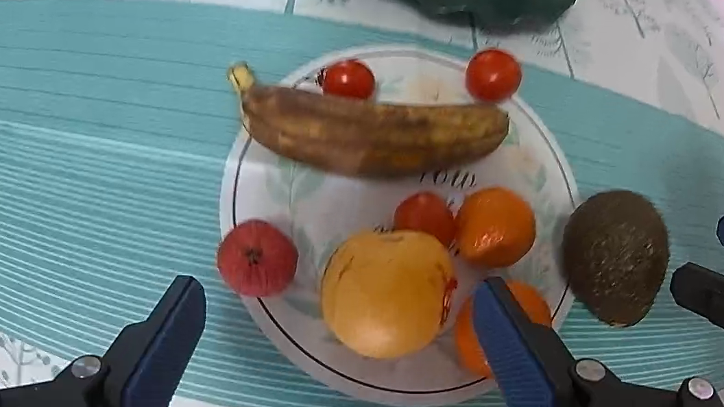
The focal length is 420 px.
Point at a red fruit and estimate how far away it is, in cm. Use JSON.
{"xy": [258, 257], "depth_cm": 16.7}
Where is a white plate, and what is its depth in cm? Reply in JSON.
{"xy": [319, 207], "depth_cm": 20.8}
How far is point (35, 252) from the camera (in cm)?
17.8
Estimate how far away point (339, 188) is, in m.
0.213
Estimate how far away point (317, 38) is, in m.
0.254
